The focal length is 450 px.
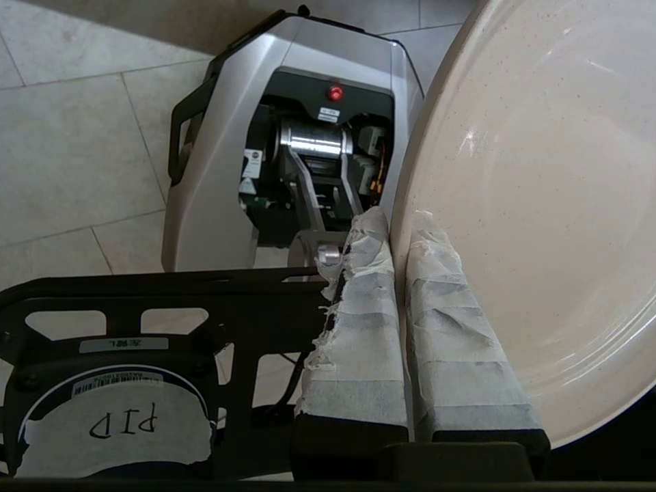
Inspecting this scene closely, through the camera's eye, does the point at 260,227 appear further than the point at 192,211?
Yes

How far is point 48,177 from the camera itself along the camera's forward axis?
3.429ft

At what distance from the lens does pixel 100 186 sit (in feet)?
3.57

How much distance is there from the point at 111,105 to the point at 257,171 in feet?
1.20

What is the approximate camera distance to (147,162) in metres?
1.09

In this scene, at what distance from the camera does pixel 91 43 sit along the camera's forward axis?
94.5cm

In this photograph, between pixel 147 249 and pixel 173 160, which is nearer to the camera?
pixel 173 160

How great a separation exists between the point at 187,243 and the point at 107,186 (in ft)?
1.00

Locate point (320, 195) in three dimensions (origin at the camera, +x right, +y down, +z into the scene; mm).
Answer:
(-15, -114, 1007)

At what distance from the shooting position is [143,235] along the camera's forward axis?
1.18 meters

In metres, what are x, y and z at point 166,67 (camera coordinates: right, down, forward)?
(-0.357, -0.394, 1.007)

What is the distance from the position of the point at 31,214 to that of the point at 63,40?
0.40 meters

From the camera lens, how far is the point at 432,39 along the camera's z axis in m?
1.15

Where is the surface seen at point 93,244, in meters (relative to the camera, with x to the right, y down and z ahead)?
(-0.589, -0.002, 1.152)

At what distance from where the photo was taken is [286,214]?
111.5cm

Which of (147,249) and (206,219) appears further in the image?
(147,249)

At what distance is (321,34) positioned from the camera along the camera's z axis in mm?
828

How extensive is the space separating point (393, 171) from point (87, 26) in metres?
0.70

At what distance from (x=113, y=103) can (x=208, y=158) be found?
31.4 cm

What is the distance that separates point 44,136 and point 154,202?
266 mm

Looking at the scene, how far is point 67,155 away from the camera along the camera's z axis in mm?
1035
